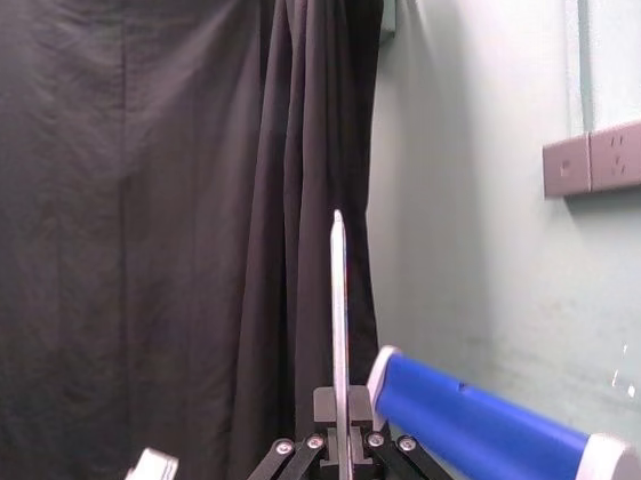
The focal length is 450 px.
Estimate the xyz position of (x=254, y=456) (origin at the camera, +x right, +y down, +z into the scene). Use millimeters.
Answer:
(-149, 487, 1007)

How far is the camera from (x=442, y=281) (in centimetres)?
106.1

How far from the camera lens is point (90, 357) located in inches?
45.82

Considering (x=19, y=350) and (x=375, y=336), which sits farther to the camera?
(x=19, y=350)

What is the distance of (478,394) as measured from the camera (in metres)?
0.39

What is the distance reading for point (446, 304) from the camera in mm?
1046

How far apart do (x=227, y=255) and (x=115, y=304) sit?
0.33m

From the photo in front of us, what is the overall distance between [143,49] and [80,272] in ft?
2.05

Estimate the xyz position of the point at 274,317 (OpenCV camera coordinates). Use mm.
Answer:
(-107, 179, 1047)

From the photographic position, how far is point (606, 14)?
670 millimetres

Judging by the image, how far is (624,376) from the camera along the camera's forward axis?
2.117ft

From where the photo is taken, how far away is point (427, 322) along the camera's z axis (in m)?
1.12

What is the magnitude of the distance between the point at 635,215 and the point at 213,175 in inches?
36.46

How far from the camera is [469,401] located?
0.39m

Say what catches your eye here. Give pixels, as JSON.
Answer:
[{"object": "rod", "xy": [338, 322]}]

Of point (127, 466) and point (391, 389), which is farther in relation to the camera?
point (127, 466)

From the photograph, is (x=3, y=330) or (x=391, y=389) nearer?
(x=391, y=389)

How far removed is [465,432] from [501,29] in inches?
31.40
